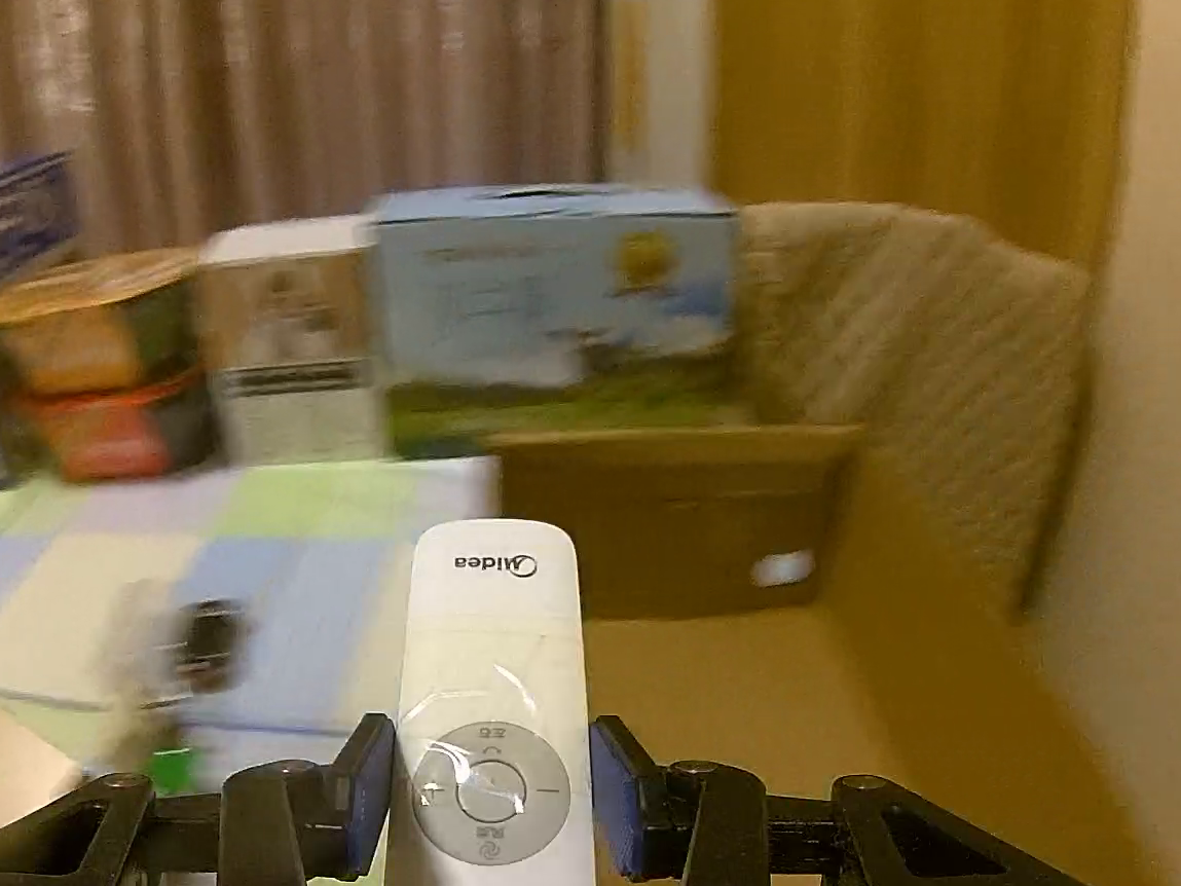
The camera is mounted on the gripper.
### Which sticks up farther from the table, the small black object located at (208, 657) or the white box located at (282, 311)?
the white box

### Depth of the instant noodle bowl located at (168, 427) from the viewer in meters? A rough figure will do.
about 0.59 m

